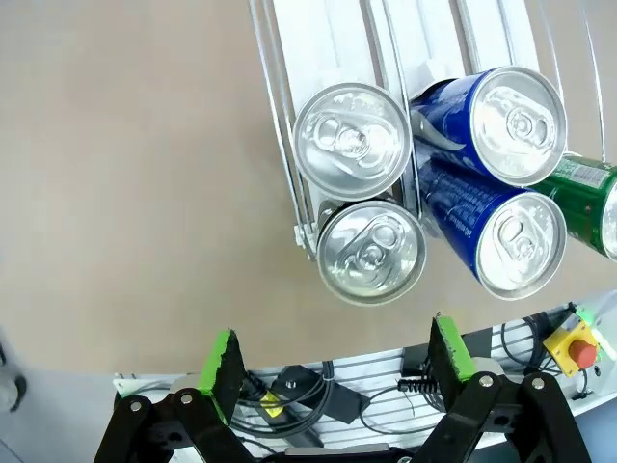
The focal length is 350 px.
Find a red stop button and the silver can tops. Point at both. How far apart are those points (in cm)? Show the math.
Red stop button: at (577, 352), depth ≈ 38.2 cm
Silver can tops: at (371, 251), depth ≈ 16.1 cm
Offset across the image ≈ 40.2 cm
Depth offset = 38.2 - 16.1 = 22.1 cm
Distance = √(offset across the image² + depth offset²) = √(40.2² + 22.1²) = 45.9 cm
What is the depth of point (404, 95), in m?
0.242
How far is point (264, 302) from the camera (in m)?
0.314
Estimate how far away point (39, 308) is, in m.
0.339
